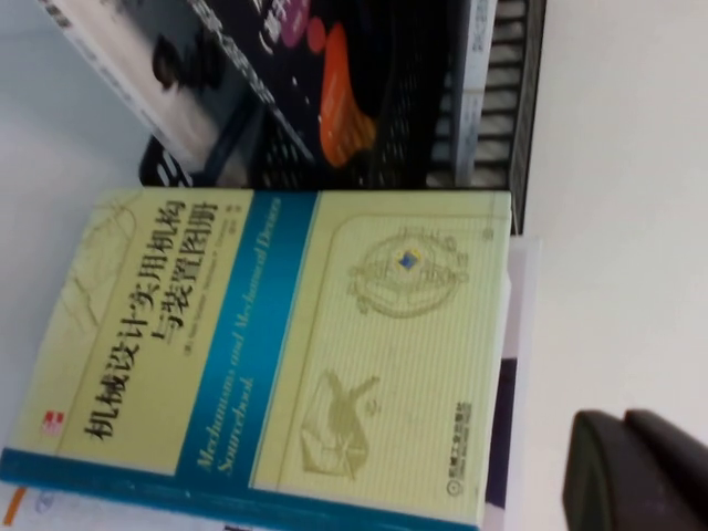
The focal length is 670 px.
1. What's the range from the camera to point 462,500 in inches? Answer in JSON.
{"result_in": 11.6}
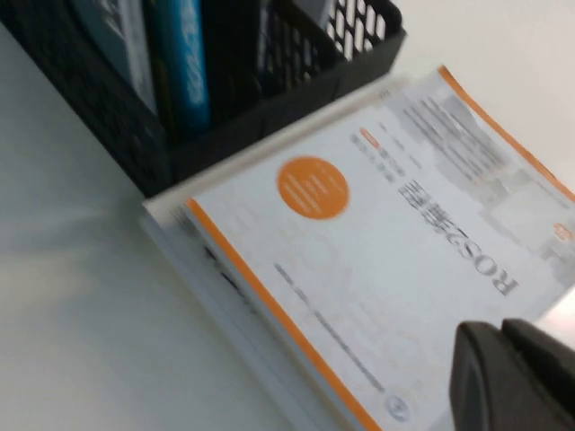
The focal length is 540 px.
2. What's the range from the camera to point 556,205 in inches? Answer in JSON.
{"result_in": 16.9}
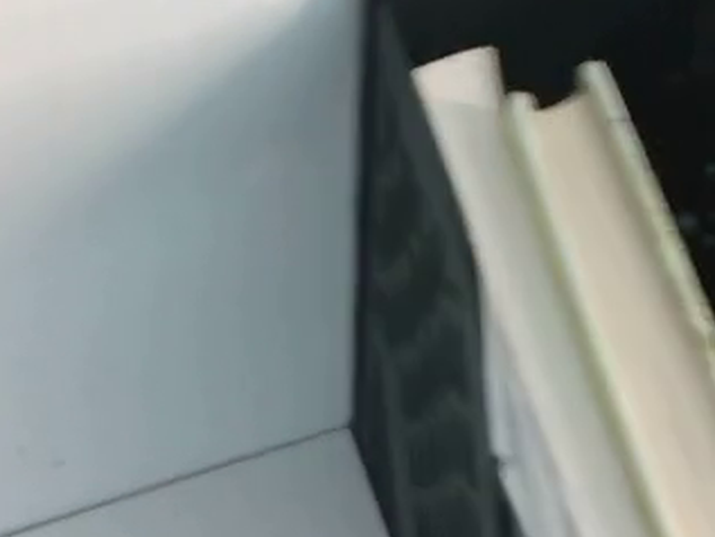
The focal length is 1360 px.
3. What's the range from the camera to point 134,452 in inches? Answer in JSON.
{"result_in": 21.1}
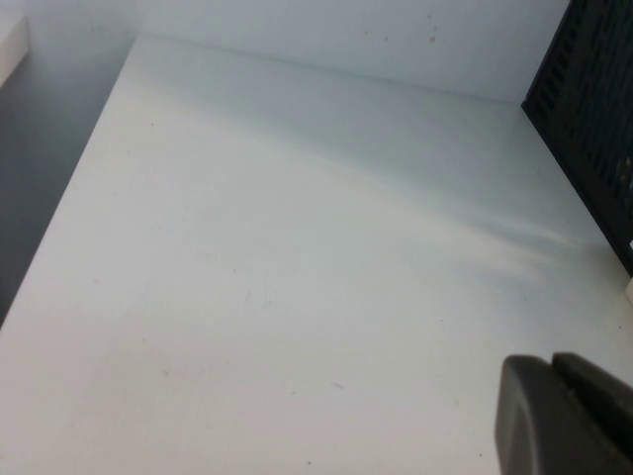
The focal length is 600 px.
4. What's the range from the camera to point 111,229 in inches? Answer in JSON.
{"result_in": 13.5}
